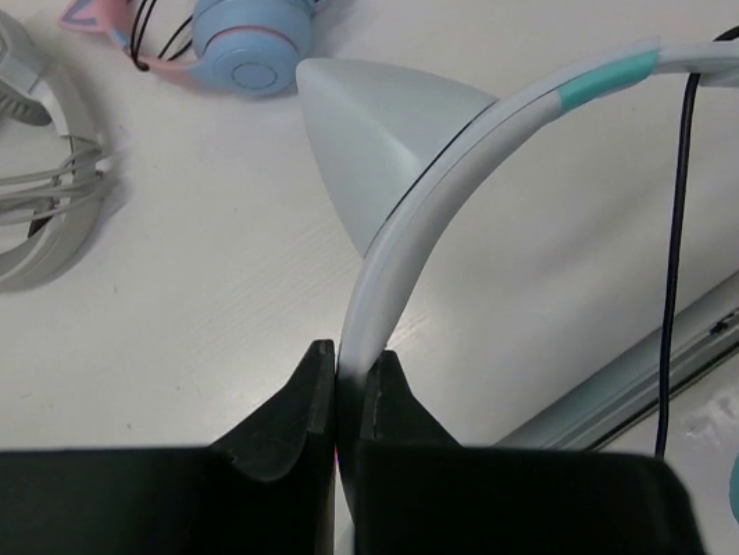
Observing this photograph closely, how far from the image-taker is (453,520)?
31mm

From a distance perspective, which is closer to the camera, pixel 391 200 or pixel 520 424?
pixel 391 200

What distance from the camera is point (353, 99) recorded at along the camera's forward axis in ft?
0.435

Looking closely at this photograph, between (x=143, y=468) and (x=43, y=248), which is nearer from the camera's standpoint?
(x=143, y=468)

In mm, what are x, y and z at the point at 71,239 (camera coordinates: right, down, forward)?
(-236, -30, 434)

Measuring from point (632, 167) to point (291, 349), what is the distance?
0.942 ft

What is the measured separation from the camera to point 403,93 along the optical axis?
132 millimetres

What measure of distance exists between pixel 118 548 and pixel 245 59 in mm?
400

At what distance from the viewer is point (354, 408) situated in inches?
4.61

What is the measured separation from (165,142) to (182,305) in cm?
13.6

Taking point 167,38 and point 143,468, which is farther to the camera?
point 167,38

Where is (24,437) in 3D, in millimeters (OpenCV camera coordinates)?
(-284, 131, 445)

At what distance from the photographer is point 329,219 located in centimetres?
42.6

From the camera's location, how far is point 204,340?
0.431m

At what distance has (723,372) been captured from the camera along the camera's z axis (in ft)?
1.203

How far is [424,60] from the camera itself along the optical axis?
0.429m

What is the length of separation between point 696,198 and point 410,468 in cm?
42.7
